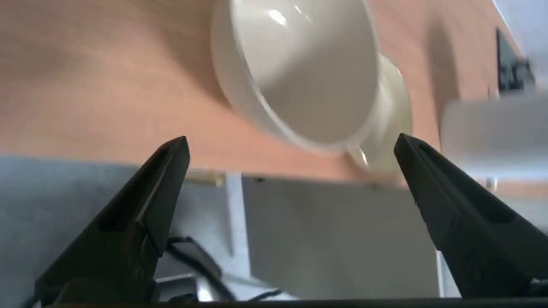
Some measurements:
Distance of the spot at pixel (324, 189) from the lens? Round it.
The camera is 73cm from the spot at pixel (324, 189).

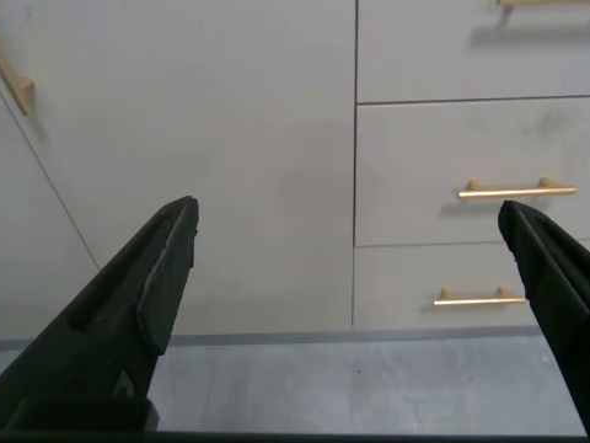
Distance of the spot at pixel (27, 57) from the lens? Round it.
The camera is 38cm from the spot at pixel (27, 57).

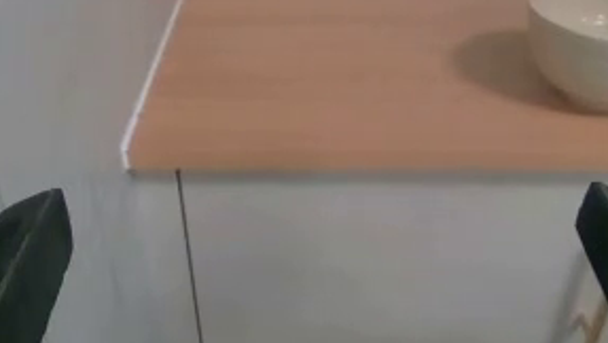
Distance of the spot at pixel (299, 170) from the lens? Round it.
The camera is 45cm from the spot at pixel (299, 170).

